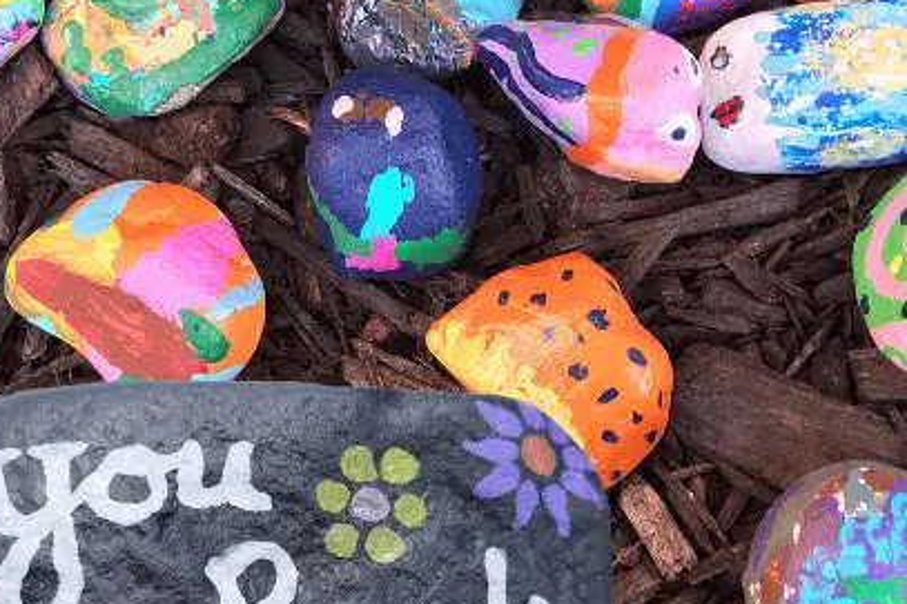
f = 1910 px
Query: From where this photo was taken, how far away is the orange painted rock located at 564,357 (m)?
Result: The depth is 0.550 m.
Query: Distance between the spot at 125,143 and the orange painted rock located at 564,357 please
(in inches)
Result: Just about 6.3 in.
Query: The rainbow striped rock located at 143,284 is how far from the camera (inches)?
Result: Close to 22.1 in.
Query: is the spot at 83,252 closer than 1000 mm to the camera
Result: yes
